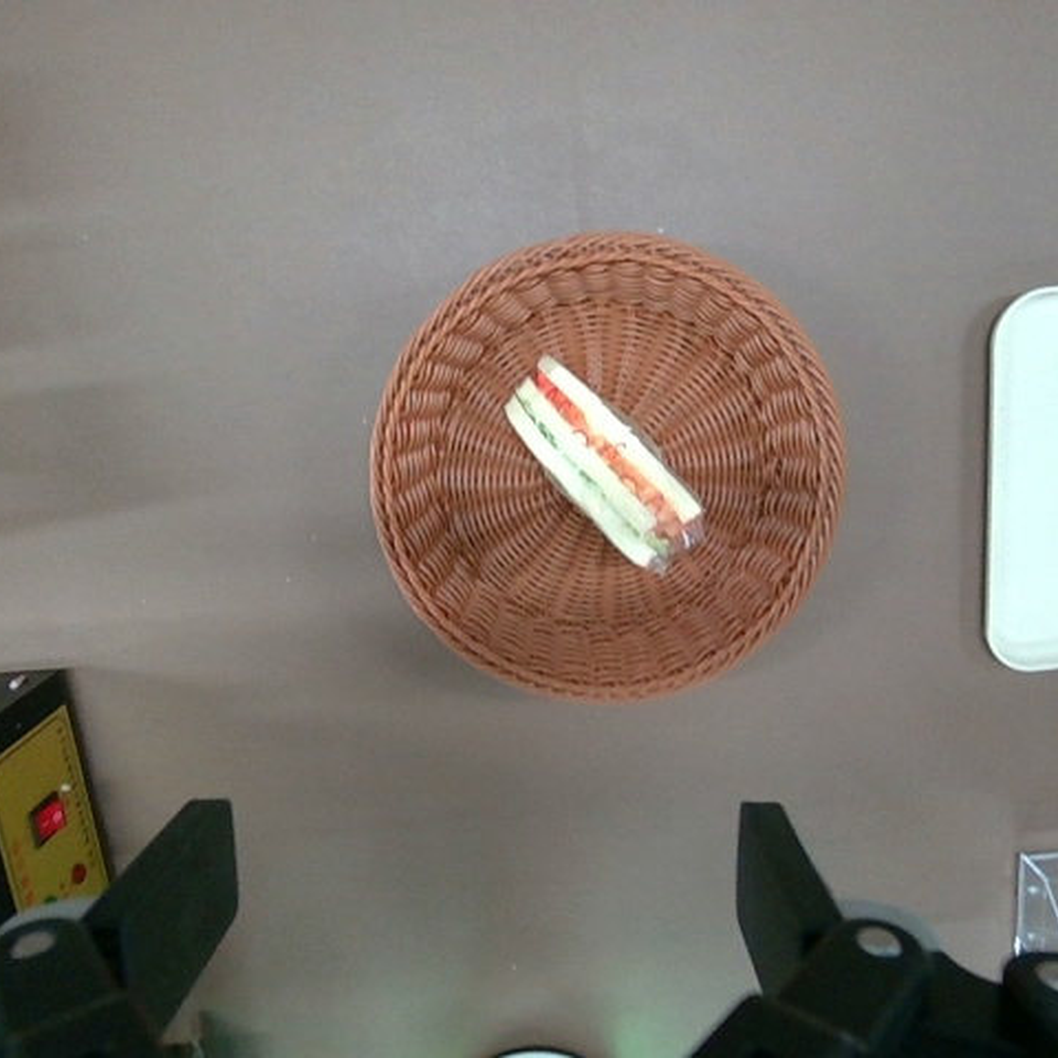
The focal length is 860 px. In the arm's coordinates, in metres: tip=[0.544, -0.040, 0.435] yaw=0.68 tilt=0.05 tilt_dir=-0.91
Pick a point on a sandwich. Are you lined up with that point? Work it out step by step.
Sandwich: at (607, 463)
Where the gripper would land: (535, 486)
Offset right in the image ≈ 0.043 m
Offset up in the image ≈ 0.024 m
Image right, in the arm's axes = (cos(yaw), sin(yaw)) = (cos(0.68), sin(0.68)) = (0.778, 0.629)
Image up, in the arm's axes = (-sin(yaw), cos(yaw)) = (-0.629, 0.778)
Move = offset right × image right + offset up × image up = 0.043 × (0.778, 0.629) + 0.024 × (-0.629, 0.778) = (0.018, 0.046) m
Target = tip + move = (0.544, -0.040) + (0.018, 0.046) = (0.562, 0.006) m
Distance to move = √(0.018² + 0.046²) = 0.049 m
Lined up (within 0.02 m)? 0.049 ≥ 0.02, so no
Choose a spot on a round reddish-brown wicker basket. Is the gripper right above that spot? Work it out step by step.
Round reddish-brown wicker basket: at (486, 574)
Where the gripper would land: (535, 486)
Offset right in the image ≈ -0.035 m
Offset up in the image ≈ -0.061 m
Image right, in the arm's axes = (cos(yaw), sin(yaw)) = (cos(0.68), sin(0.68)) = (0.778, 0.629)
Image up, in the arm's axes = (-sin(yaw), cos(yaw)) = (-0.629, 0.778)
Move = offset right × image right + offset up × image up = -0.035 × (0.778, 0.629) + (-0.061) × (-0.629, 0.778) = (0.011, -0.069) m
Target = tip + move = (0.544, -0.040) + (0.011, -0.069) = (0.555, -0.109) m
Distance to move = √(0.011² + (-0.069)²) = 0.070 m
Lined up (within 0.02 m)? 0.070 ≥ 0.02, so no
